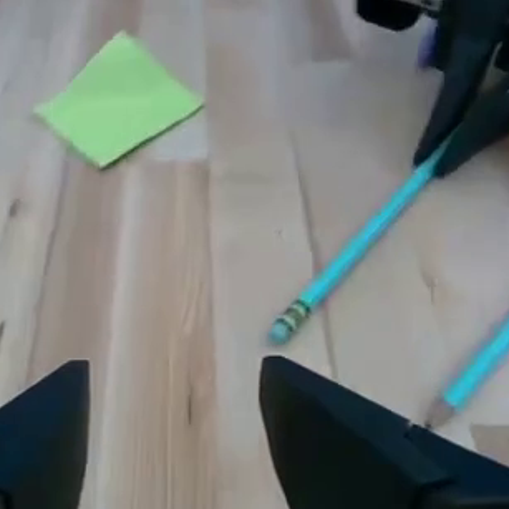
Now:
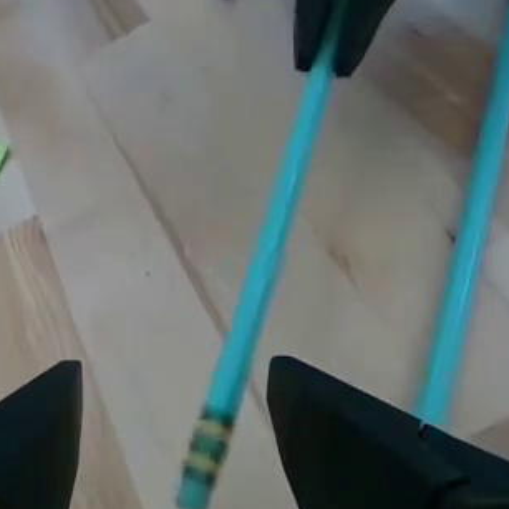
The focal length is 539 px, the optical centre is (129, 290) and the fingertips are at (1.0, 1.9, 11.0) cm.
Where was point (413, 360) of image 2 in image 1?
[454, 363]
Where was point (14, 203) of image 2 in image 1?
[193, 143]
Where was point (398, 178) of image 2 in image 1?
[498, 248]
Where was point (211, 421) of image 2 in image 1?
[299, 306]
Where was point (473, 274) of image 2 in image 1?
out of view
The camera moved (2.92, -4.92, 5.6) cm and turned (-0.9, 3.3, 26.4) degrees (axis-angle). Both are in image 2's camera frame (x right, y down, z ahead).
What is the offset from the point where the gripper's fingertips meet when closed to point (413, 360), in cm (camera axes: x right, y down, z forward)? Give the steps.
Match in image 1: (454, 363)
Lens distortion: small
With the camera's turn undone = (454, 363) rotated by (0.9, -3.3, -26.4) degrees = (411, 212)
Shift in y = 212 - 360 = -148 px
Pixels from centre = 212 - 290 = -78 px
Depth = (focal length * move down - pixels from centre * move ahead) / shift = (539 * (-4.92) - (-78) * 5.6) / (-148) = (-2651.88 - (-436.8)) / (-148) = -2215.08 / (-148) = 15.0 cm
Right of the camera = (x - centre x) * depth / focal length = (413 - 129) * 15.0 / 539 = 7.9 cm
Down from the camera = (y - centre y) * depth / focal length = (360 - 290) * 15.0 / 539 = 1.9 cm
Offset = (right, down, depth) - fingertips = (7.9, 1.9, 15.0) - (1.0, 1.9, 11.0) = (6.9, 0.0, 4.0) cm
Between the fingers? no
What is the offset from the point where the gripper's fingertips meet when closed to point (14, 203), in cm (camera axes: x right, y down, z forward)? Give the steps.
Match in image 1: (193, 143)
Lens distortion: small
With the camera's turn undone = (193, 143) rotated by (0.9, -3.3, -26.4) degrees = (89, 128)
Shift in x = 89 - 14 = 75 px
Pixels from centre = 89 - 129 = -40 px
Depth = (focal length * move right - pixels from centre * move ahead) / shift = (539 * 2.92 - (-40) * 5.6) / 75 = (1573.88 - (-224)) / 75 = 1797.88 / 75 = 24.0 cm
Right of the camera = (x - centre x) * depth / focal length = (14 - 129) * 24.0 / 539 = -5.1 cm
Down from the camera = (y - centre y) * depth / focal length = (203 - 290) * 24.0 / 539 = -3.9 cm
Offset = (right, down, depth) - fingertips = (-5.1, -3.9, 24.0) - (1.0, 1.9, 11.0) = (-6.1, -5.8, 13.0) cm
Between the fingers? no
